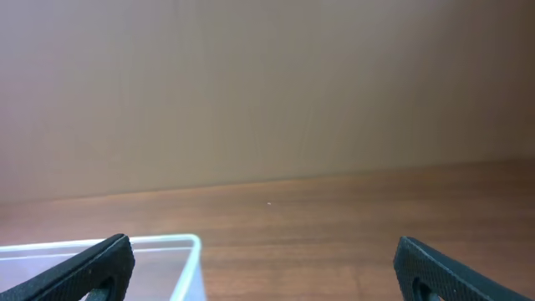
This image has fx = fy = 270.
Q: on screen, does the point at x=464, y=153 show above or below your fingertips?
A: In the photo, the point at x=464, y=153 is above the fingertips.
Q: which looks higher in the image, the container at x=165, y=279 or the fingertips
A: In the image, the fingertips appear higher than the container at x=165, y=279.
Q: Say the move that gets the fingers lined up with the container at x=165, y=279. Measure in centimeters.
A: 12.4 cm to the left and 21.5 cm down in the tool frame.
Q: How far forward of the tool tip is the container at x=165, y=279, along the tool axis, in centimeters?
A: Roughly 16.5 cm ahead of the tips.
